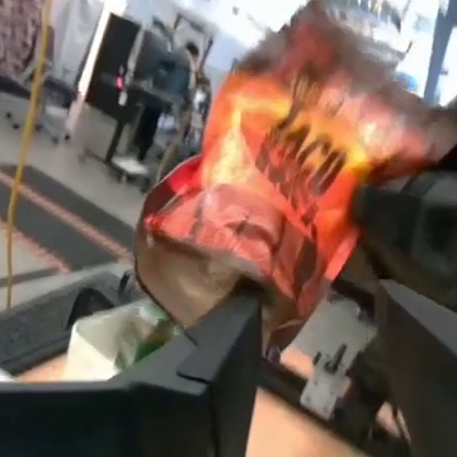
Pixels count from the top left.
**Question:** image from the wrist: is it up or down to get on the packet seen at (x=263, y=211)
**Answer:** Go up.

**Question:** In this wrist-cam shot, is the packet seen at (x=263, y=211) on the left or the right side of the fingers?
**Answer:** Looks like left.

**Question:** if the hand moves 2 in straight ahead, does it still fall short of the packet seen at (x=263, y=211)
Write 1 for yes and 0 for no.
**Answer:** 0

